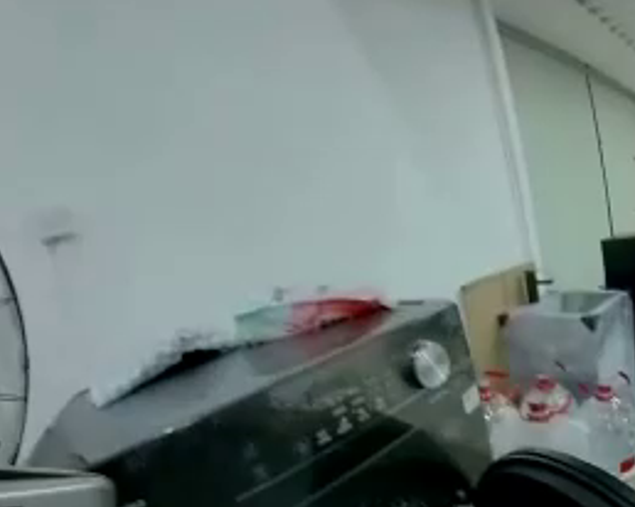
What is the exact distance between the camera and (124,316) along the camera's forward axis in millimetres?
979

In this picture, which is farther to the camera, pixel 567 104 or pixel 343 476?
pixel 567 104

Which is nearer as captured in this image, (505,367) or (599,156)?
(505,367)

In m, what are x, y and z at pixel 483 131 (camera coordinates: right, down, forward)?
(0.763, -0.623, 1.682)

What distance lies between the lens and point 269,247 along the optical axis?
116.9 centimetres

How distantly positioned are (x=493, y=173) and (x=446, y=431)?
1537 millimetres

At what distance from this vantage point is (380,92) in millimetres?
1414

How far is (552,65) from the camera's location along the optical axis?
7.779ft

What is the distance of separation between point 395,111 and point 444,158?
11.54 inches

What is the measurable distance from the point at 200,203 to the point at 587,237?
2.631 metres

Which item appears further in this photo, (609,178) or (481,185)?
(609,178)

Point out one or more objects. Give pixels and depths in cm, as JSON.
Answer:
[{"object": "control panel", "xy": [281, 422], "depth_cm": 37.2}]

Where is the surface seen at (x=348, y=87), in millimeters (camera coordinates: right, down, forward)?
(85, -601, 1351)

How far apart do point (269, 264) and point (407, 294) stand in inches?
20.83

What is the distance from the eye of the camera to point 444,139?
1547 mm

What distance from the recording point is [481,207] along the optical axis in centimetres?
160.9

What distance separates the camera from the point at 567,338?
1218 millimetres

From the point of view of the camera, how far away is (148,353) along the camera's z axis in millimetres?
573
